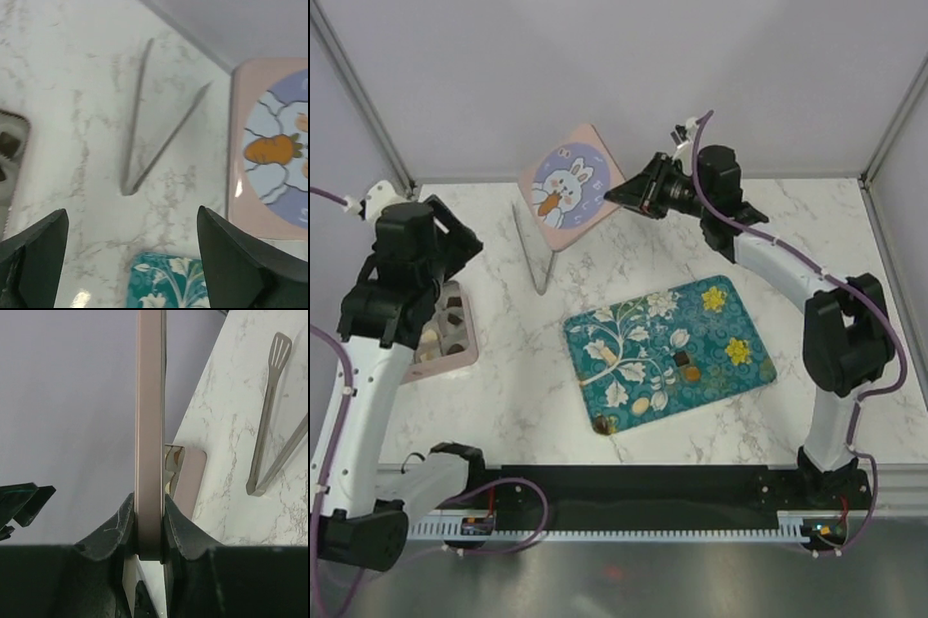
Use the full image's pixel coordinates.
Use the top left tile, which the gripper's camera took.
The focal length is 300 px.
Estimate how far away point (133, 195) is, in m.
0.48
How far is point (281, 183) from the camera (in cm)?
28.9
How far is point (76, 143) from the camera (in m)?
0.46
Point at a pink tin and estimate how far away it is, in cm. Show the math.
Position in the image: (242, 202)
Edges: (300, 58), (300, 239)
Size in pixels = 239 − 58 = 181 px
True size ≈ 17.5 cm
Distance from the camera = focal length × true size / size in pixels = 300 × 17.5 / 181 = 29.0 cm
